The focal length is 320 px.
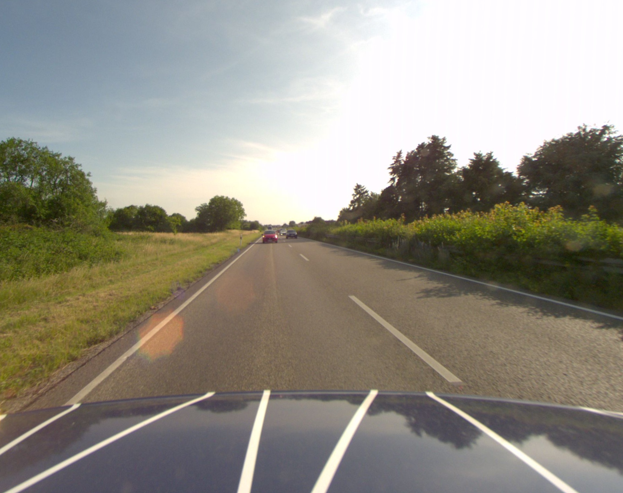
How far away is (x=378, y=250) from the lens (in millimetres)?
19188

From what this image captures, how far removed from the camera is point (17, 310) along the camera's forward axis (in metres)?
6.87

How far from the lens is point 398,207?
65.1 m

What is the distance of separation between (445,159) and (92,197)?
172 feet

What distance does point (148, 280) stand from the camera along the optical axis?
10098 mm

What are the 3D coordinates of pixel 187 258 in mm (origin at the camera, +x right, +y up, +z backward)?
(-8395, -817, -20216)

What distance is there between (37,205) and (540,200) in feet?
154

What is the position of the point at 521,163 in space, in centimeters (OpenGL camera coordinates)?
(2526, 1034, -4280)

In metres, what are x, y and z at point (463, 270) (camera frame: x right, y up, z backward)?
(4.50, -0.72, -10.51)

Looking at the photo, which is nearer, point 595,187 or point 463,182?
point 595,187

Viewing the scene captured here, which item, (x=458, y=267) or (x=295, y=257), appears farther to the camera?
(x=295, y=257)

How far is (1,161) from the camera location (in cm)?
2018

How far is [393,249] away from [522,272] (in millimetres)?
7333

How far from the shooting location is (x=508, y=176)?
40038mm

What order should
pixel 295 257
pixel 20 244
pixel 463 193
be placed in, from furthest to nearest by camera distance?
pixel 463 193
pixel 295 257
pixel 20 244

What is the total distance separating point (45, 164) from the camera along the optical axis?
22.9 meters

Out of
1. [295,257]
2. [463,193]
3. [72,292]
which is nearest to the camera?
[72,292]

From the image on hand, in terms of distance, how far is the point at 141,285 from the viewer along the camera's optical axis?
30.4ft

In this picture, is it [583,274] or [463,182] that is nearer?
[583,274]

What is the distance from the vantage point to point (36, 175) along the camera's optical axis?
71.9ft

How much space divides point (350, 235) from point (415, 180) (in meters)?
37.4

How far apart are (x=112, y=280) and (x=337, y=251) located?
14.3 m

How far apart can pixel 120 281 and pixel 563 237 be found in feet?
44.4
